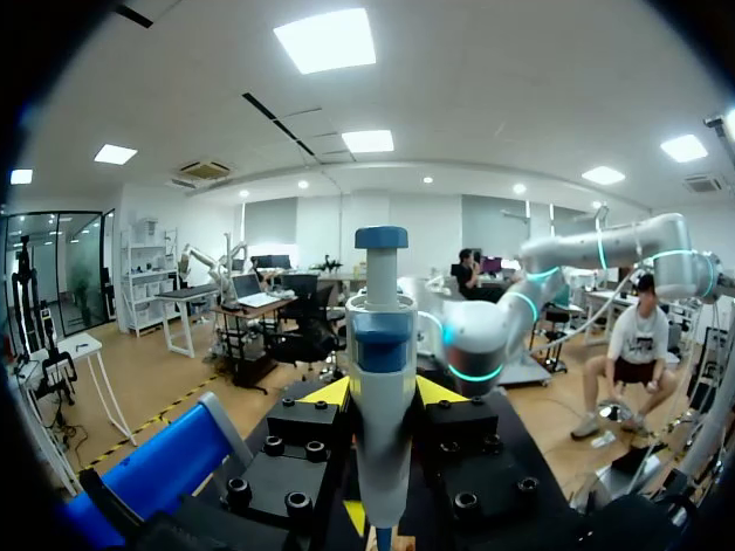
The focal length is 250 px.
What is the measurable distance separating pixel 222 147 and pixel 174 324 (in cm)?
309.8

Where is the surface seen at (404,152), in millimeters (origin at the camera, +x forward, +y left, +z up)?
(3283, -515, 1794)

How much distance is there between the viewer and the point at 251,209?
5.583 metres

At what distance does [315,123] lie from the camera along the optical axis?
234.9 cm

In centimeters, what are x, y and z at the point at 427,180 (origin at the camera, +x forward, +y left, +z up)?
(427.3, -109.3, 176.1)

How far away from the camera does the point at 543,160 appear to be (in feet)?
8.729

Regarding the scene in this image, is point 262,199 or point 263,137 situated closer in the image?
point 263,137

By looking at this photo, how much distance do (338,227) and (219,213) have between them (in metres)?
2.954

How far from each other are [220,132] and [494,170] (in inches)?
152.06

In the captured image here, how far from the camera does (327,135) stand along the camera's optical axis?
2681 millimetres

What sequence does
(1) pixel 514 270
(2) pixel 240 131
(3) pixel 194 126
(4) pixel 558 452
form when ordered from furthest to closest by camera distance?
(1) pixel 514 270 > (2) pixel 240 131 > (3) pixel 194 126 > (4) pixel 558 452

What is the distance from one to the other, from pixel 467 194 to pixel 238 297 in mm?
4921

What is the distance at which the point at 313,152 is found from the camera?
3237mm

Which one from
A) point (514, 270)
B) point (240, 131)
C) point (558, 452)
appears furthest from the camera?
point (514, 270)

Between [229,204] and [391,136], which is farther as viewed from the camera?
[229,204]

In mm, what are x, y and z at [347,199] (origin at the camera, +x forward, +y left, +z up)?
(5305, 460, 1677)

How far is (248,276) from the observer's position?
7.307ft

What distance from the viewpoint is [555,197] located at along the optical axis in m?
3.989

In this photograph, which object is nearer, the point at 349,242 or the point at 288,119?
the point at 288,119

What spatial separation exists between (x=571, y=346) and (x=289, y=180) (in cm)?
532.2

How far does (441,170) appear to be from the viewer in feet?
11.833

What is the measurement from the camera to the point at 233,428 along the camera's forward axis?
8.71 inches

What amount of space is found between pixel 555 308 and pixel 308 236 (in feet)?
16.080
